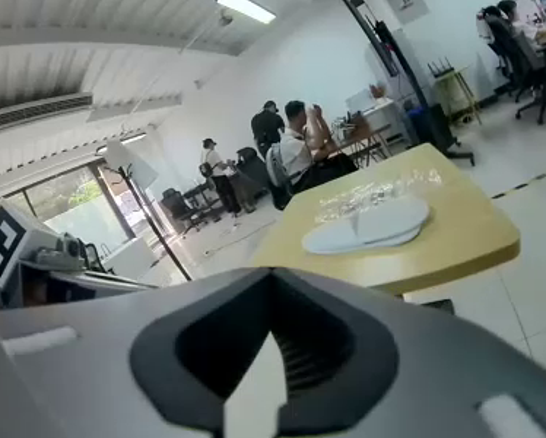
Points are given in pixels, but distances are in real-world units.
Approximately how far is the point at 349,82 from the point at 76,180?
573.7cm

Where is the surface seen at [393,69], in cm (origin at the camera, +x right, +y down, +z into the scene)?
(82.7, -95.7, 113.4)

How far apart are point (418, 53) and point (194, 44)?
3.292 metres

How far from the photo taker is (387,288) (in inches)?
13.52

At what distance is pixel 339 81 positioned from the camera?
288.1 cm

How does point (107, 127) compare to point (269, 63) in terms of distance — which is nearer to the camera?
point (269, 63)

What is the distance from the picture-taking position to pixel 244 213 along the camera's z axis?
13.959 ft

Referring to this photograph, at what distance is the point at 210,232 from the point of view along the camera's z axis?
4191 mm

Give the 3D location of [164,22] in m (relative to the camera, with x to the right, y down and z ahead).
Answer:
(-1.347, -2.238, 1.784)

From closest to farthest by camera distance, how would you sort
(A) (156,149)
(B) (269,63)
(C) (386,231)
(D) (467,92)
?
(C) (386,231) → (D) (467,92) → (B) (269,63) → (A) (156,149)

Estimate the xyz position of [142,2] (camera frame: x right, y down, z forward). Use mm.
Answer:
(-1353, -2037, 1305)

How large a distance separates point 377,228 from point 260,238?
8.324 ft

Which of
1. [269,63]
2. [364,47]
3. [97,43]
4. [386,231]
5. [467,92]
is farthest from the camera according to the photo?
[269,63]

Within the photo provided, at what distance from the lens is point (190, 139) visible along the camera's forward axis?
4.718 metres

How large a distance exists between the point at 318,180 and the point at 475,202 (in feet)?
5.350

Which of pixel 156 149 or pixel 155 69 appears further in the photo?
pixel 156 149

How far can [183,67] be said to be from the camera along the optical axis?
3.150 m

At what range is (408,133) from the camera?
241.8 cm

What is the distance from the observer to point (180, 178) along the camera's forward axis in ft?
17.671

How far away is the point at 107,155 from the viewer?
1.697 meters

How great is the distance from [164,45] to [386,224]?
3.123m

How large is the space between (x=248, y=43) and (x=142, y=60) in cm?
192.2

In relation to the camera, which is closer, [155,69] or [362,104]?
[362,104]
